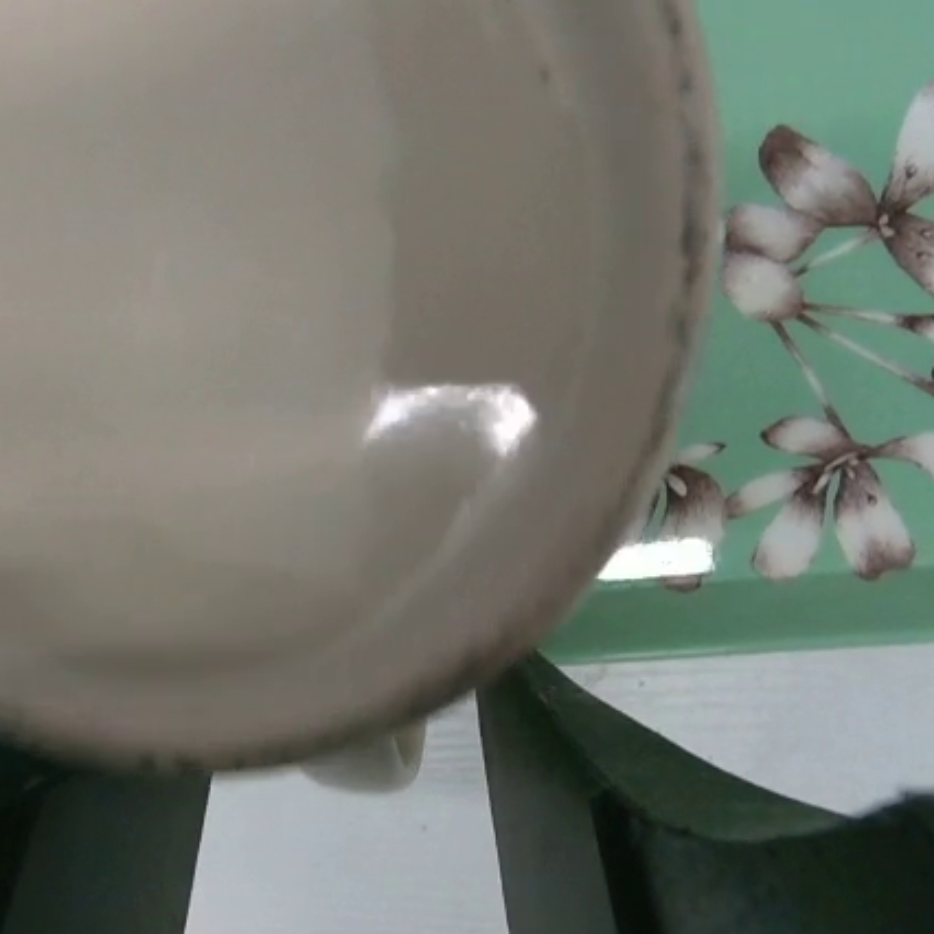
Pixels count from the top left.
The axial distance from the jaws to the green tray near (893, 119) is 0.088 meters.
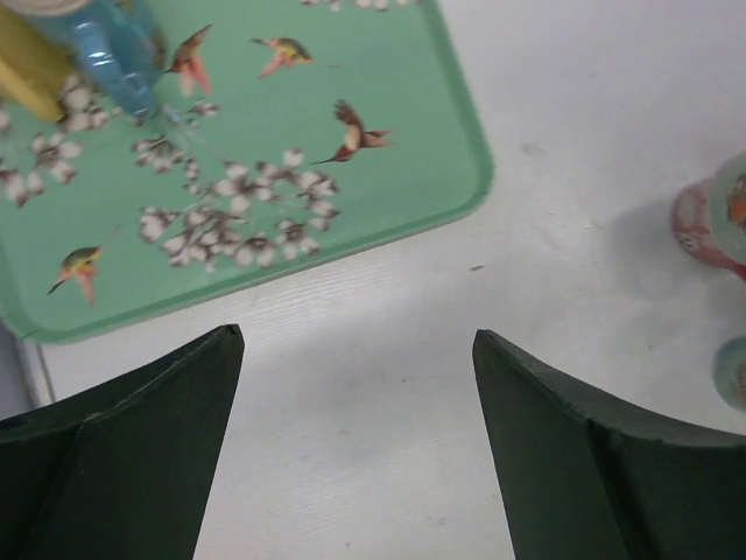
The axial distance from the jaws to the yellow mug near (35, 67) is 0.288 meters.
